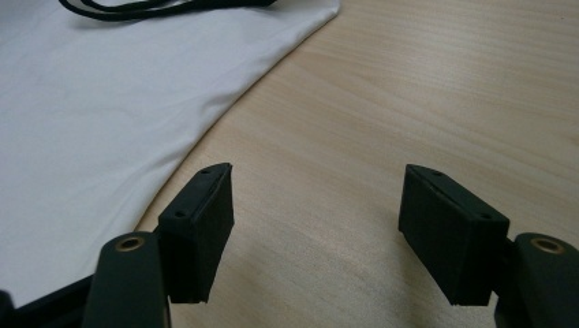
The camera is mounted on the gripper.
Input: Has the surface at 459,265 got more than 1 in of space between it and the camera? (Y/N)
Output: Y
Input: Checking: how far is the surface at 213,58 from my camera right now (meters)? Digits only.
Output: 0.186
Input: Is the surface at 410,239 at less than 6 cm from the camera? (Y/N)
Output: N
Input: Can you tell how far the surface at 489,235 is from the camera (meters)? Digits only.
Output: 0.063
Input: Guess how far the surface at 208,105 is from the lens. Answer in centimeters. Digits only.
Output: 16.1
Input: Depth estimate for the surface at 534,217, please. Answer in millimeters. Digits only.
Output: 109
